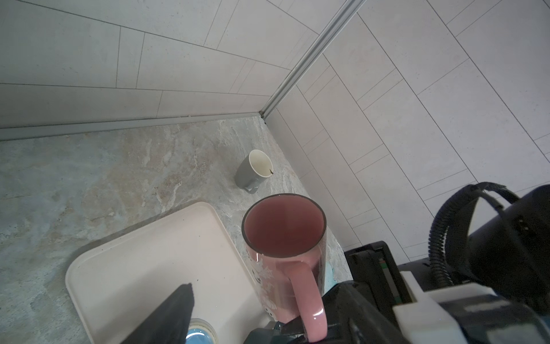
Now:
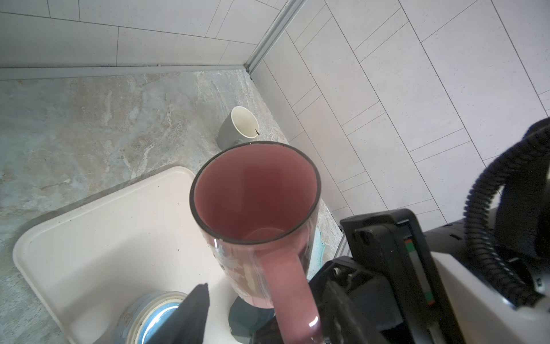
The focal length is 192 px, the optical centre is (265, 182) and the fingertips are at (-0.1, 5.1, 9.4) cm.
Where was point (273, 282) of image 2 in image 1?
[295, 286]
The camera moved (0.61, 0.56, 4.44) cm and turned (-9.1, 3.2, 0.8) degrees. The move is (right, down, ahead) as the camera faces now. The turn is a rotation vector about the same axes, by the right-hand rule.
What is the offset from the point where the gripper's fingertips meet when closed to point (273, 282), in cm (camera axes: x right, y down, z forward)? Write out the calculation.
Match in image 1: (295, 286)
Lens distortion: small, but non-square pixels can throw off triangulation
Estimated depth ≈ 9.1 cm
Right of the camera ≈ 0.4 cm
Down from the camera ≈ 4.4 cm
Offset = (right, down, depth) − fingertips = (0.4, 4.4, 9.1) − (-0.1, 5.1, 9.4) = (0.5, -0.7, -0.3) cm
Between the fingers? yes
